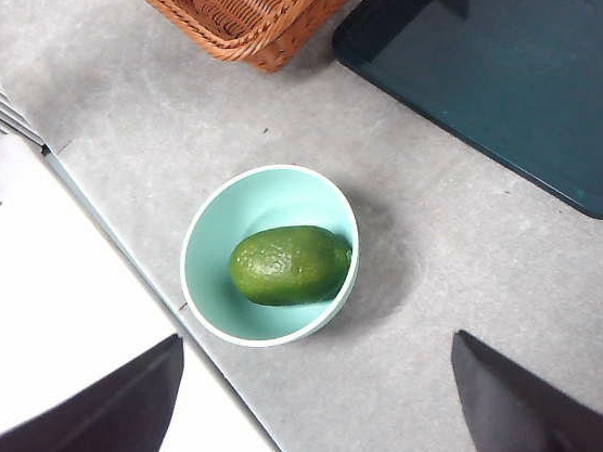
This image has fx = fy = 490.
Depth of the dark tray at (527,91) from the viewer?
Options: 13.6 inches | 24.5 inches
13.6 inches
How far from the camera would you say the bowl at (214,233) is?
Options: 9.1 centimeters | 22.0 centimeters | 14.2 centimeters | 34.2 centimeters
34.2 centimeters
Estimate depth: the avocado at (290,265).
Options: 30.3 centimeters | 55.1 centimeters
30.3 centimeters
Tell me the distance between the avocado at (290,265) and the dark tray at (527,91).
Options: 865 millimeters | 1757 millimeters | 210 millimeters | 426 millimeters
210 millimeters
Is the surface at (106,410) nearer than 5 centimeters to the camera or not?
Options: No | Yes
No
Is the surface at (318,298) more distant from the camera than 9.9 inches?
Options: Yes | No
Yes
